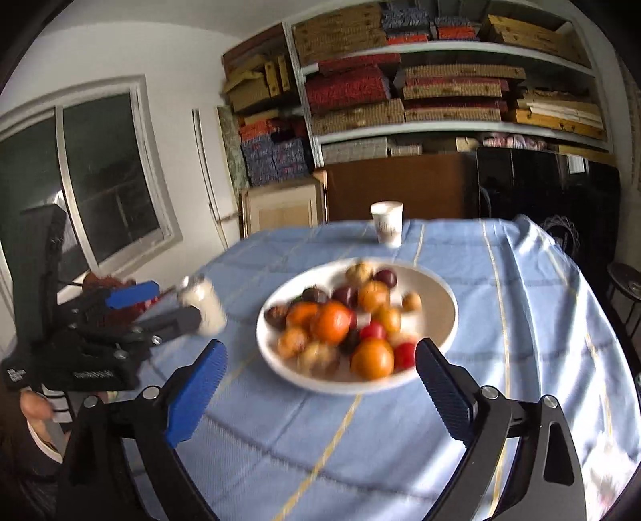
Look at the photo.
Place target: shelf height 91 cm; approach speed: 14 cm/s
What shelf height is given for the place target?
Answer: The shelf height given is 91 cm.
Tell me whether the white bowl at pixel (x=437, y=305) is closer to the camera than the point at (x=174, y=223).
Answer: Yep
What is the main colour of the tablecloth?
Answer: The tablecloth is mainly blue.
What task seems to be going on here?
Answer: Someone seems to be using hand-held grippers to handle fruit from a dish on the table.
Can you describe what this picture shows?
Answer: Gripper jaws reach toward a table where a dish of assorted fruit sits near a cup, with shelves of stacked boxes or patterned items behind and another gripper-like device at the left.
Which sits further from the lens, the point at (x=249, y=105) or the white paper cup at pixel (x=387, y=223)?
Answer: The point at (x=249, y=105)
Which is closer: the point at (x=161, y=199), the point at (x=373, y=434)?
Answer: The point at (x=373, y=434)
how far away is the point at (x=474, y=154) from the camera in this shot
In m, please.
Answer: Around 0.964 meters
